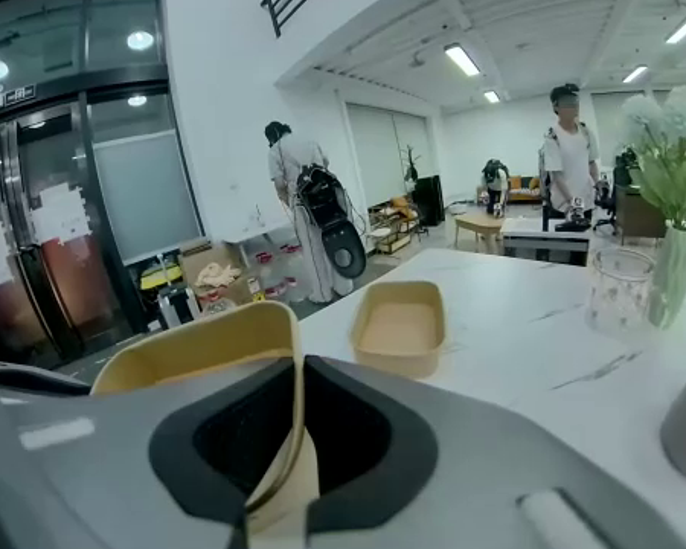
### Give the depth of point (253, 125) relative to the camera.
Options: 7.80 meters | 2.08 meters | 3.23 meters | 5.02 meters
2.08 meters

### between point (108, 217) and point (383, 237) which is further from camera
Options: point (383, 237) | point (108, 217)
point (383, 237)

### Does point (299, 302) or point (448, 278) sit farther from the camera?
Options: point (448, 278) | point (299, 302)
point (299, 302)

